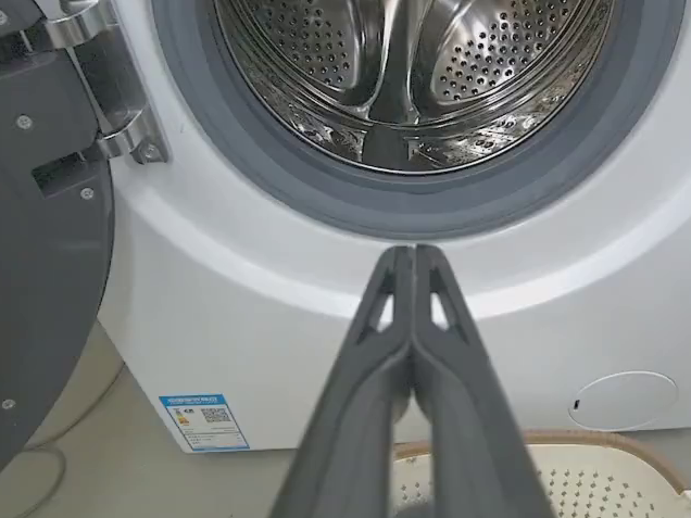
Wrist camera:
Which has the larger depth value, the point at 183,342 or the point at 166,38?
=> I think the point at 183,342.
Next: the point at 588,469 or the point at 532,403, which is closer to the camera?
=> The point at 588,469 is closer to the camera.
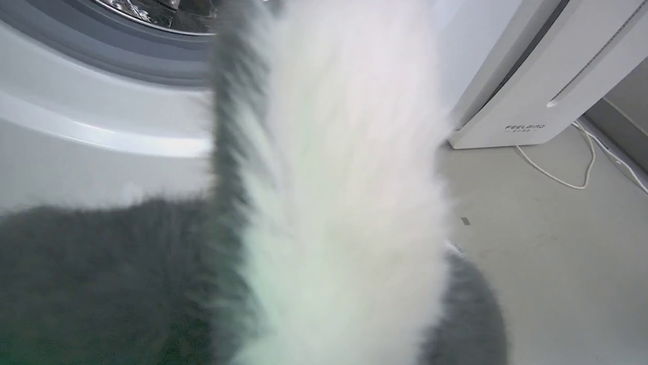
Which has the larger depth value, the point at 168,83 or the point at 569,225?
=> I think the point at 569,225.
Next: the point at 532,269 or the point at 88,167, which is closer to the camera?
=> The point at 88,167 is closer to the camera.
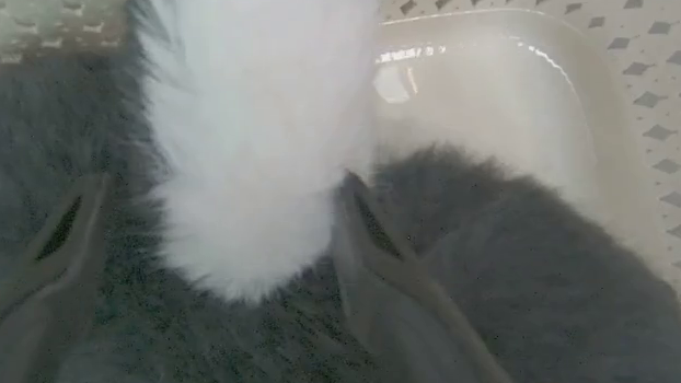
Next: the point at 534,96 or the point at 168,33, which is closer to the camera?
=> The point at 168,33 is closer to the camera.
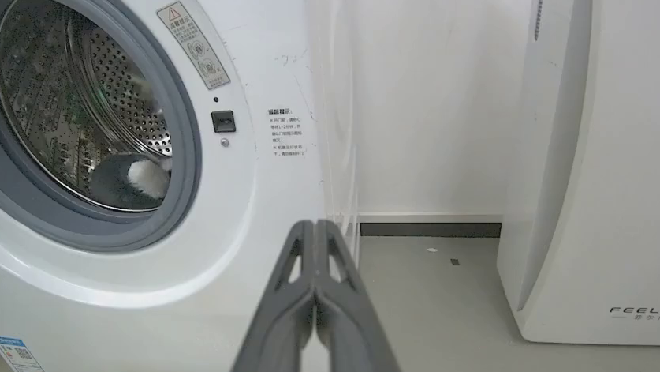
Next: the point at 462,231 or the point at 272,234, which is closer to the camera?
=> The point at 272,234 is closer to the camera.
